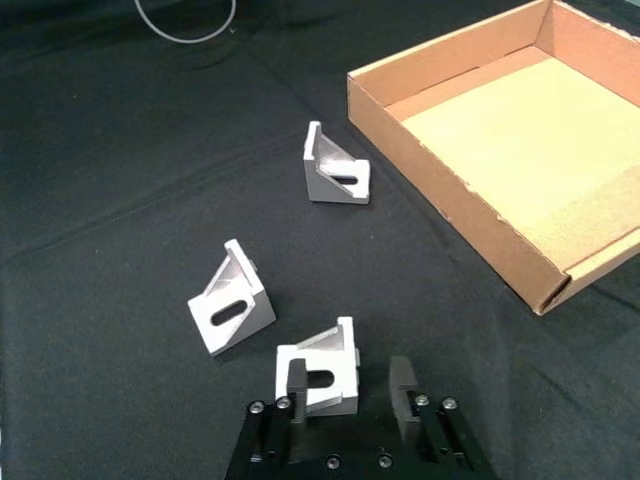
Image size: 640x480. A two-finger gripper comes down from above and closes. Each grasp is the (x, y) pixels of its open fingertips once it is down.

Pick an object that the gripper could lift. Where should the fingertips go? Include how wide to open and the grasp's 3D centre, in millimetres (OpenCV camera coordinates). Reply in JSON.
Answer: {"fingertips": [[334, 211], [339, 140]], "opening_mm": 66, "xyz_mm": [12, -45, 267]}

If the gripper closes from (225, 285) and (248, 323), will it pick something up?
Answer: No

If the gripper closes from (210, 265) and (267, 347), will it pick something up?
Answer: Yes

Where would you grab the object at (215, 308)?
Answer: [[173, 293], [309, 306]]

